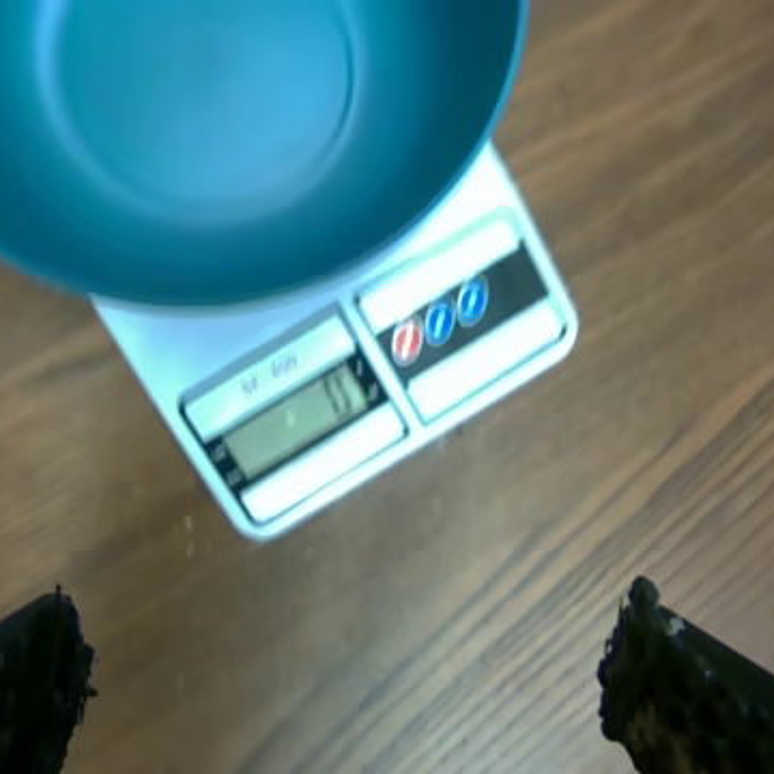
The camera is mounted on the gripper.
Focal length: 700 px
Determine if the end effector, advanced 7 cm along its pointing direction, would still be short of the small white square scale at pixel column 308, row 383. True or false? True.
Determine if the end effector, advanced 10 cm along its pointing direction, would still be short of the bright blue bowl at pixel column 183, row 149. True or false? True.
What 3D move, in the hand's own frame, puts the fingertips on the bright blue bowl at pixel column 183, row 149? Left 0.059 m, then up 0.041 m, then forward 0.173 m.
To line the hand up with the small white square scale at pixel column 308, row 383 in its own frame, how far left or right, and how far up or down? Left 0.019 m, then down 0.039 m.
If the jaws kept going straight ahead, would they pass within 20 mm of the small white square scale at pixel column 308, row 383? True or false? False.
